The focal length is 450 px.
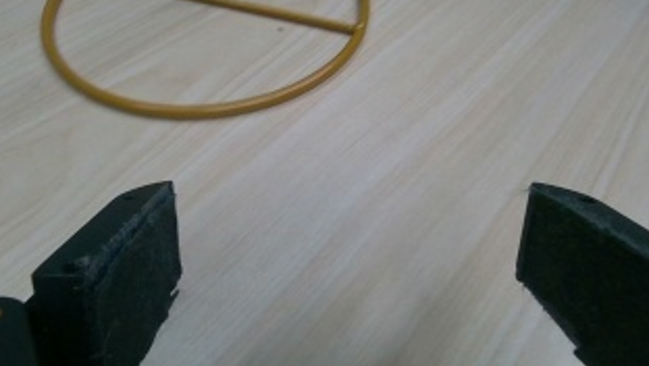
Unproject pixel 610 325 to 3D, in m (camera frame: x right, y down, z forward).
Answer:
(0.047, 0.024, 0.076)

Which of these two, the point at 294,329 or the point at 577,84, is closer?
the point at 294,329

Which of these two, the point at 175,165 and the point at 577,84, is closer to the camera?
the point at 175,165

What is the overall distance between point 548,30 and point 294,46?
0.13 metres

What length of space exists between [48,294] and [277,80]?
0.501 feet

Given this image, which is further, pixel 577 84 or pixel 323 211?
pixel 577 84

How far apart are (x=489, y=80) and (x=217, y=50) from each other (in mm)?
126

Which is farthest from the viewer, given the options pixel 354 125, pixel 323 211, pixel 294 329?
pixel 354 125

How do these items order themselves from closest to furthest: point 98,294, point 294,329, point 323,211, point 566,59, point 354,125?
1. point 98,294
2. point 294,329
3. point 323,211
4. point 354,125
5. point 566,59

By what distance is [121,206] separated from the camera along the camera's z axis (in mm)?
82

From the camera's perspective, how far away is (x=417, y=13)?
232 millimetres

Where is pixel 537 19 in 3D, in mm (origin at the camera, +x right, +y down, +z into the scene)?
(109, -84, 232)

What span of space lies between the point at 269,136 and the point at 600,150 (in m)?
0.13

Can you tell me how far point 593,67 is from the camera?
21.3 cm

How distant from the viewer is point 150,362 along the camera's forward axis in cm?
13.1

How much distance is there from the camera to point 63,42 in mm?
209

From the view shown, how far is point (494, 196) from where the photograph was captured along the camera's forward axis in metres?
0.17

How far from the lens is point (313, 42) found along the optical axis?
0.22 meters

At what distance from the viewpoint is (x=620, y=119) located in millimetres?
195

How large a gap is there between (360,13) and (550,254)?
0.17 m

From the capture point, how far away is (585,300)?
0.266ft

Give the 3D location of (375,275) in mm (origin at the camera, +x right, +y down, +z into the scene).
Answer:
(17, 31, 151)

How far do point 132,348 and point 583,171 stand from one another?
0.563ft
